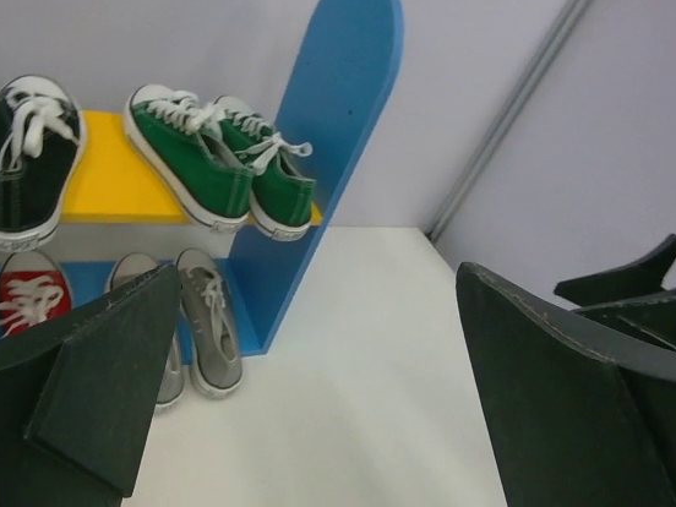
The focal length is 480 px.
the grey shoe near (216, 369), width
6 centimeters
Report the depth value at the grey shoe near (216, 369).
63 centimeters
